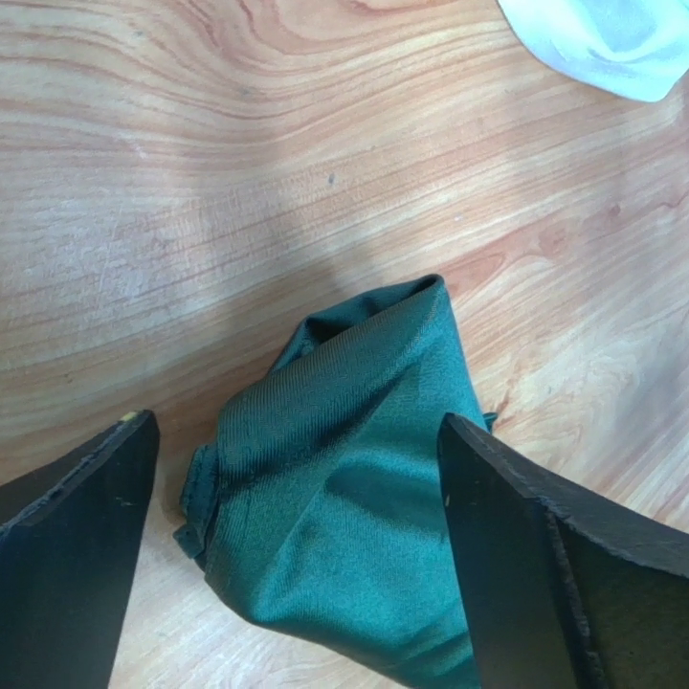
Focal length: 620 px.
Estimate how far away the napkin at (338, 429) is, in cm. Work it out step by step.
Real size ≈ 9.7 cm
Endpoints: (325, 645), (346, 301)
Size in the image = √((346 − 325)² + (645 − 301)²) = 345 px
Depth = focal length × real size / size in the image = 620 × 9.7 / 345 = 17.4 cm
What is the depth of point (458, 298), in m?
0.22
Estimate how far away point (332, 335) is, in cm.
18.4
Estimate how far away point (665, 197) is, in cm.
30.2
